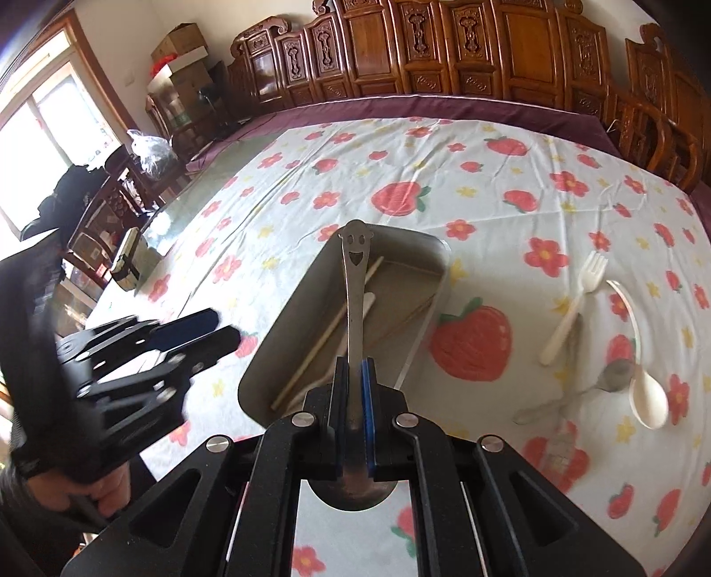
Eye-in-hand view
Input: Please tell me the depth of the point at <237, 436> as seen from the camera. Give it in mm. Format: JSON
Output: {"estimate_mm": 236}
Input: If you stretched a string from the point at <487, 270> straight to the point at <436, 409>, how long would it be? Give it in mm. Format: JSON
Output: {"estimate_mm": 152}
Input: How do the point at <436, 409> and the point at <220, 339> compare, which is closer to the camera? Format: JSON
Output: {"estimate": "point at <220, 339>"}
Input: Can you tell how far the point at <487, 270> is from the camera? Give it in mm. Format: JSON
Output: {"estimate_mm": 262}
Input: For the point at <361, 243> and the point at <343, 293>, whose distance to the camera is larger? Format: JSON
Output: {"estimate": "point at <343, 293>"}
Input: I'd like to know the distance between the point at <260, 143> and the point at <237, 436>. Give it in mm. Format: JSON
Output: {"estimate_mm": 775}
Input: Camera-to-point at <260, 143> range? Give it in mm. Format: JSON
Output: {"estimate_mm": 690}
